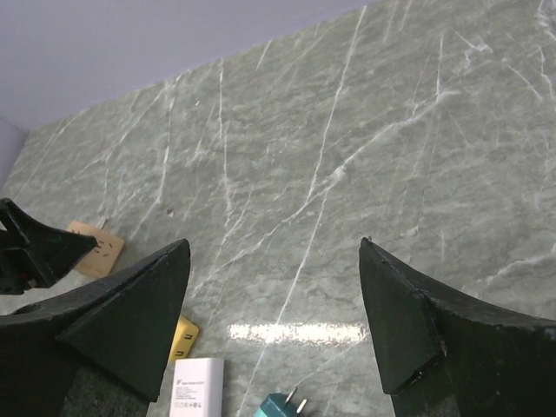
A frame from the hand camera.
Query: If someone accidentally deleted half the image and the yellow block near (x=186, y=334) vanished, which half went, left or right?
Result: left
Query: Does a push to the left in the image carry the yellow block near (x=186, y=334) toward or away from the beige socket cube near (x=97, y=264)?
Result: toward
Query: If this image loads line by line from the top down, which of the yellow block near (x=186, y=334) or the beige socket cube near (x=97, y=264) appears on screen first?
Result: the beige socket cube
